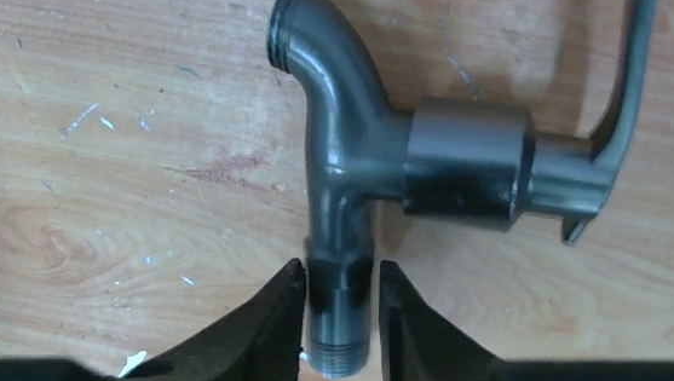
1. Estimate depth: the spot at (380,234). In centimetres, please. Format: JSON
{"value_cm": 15.1}
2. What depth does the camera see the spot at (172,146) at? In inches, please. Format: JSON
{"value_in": 5.9}
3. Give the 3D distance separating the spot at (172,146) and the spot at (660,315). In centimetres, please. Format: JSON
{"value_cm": 15.2}
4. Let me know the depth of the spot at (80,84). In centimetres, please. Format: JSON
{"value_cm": 14.4}
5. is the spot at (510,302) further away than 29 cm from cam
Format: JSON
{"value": false}
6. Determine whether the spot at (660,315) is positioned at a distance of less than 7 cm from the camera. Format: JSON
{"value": false}
